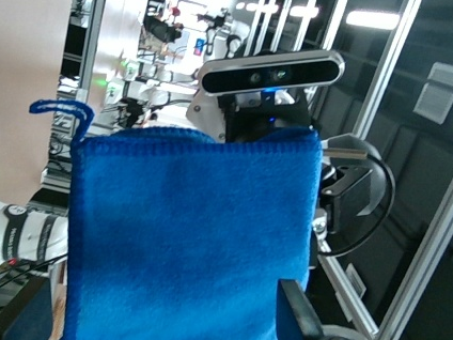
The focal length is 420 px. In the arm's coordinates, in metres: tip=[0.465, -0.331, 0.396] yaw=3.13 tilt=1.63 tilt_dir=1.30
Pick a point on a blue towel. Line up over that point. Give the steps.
Blue towel: pixel (188, 226)
Going straight down, the gripper lands at: (151, 304)
Gap right in the image ≈ 0.030 m
Gap up in the image ≈ -0.014 m (measured in the arm's xy plane; from this camera angle, the point appears above the landing spot)
Image right, in the arm's axes = (cos(yaw), sin(yaw)) = (cos(3.13), sin(3.13)) = (-1.000, 0.012)
Image up, in the arm's axes = (-sin(yaw), cos(yaw)) = (-0.012, -1.000)
Move = gap right × image right + gap up × image up = 0.030 × (-1.000, 0.012) + (-0.014) × (-0.012, -1.000) = (-0.030, 0.014) m
New position = tip + move = (0.465, -0.331) + (-0.030, 0.014) = (0.435, -0.317) m
Length of the move = √((-0.030)² + 0.014²) = 0.033 m
Lined up before the move (within 0.02 m)? 0.033 ≥ 0.02, so no
